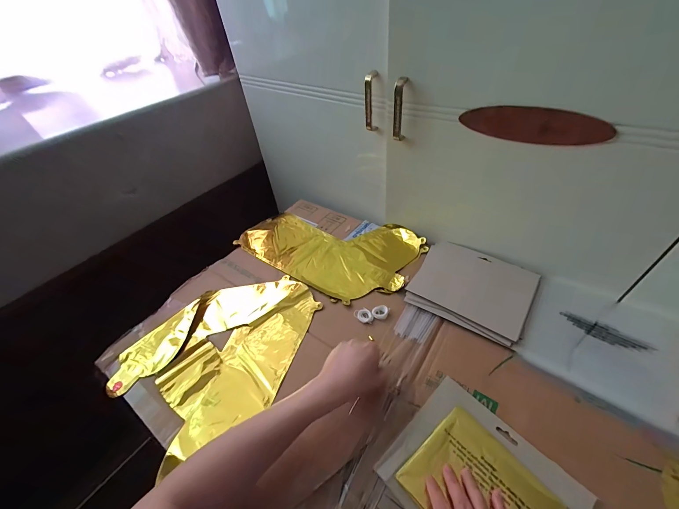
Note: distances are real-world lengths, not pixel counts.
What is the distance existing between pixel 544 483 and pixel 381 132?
58.9 cm

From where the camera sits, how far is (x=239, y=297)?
56.7 centimetres

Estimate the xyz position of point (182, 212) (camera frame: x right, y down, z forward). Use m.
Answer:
(-0.491, -0.130, 0.914)

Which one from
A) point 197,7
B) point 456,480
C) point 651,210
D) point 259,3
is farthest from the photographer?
point 259,3

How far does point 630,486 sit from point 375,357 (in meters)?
0.323

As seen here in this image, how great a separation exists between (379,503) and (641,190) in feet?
2.121

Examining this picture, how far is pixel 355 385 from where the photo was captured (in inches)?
14.96

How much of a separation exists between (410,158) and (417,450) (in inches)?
21.39

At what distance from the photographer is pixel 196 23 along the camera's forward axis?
861 millimetres

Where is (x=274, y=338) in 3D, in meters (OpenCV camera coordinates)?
(-0.115, 0.148, 0.516)

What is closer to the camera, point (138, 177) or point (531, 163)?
point (531, 163)

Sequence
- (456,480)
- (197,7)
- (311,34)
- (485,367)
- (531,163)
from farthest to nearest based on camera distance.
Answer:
(311,34), (197,7), (531,163), (485,367), (456,480)

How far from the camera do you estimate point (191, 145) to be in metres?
0.938

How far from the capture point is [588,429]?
382mm

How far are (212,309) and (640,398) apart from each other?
2.265 ft

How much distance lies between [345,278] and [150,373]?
379 millimetres

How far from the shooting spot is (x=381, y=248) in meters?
0.674

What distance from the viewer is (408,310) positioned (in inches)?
20.87

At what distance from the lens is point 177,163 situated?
912 mm

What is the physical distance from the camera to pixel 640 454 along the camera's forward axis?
35.8 centimetres

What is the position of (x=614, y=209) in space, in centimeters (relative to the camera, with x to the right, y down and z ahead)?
(50.8, -8.4, 53.8)

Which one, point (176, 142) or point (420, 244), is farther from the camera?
point (176, 142)

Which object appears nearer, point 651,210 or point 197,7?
point 651,210
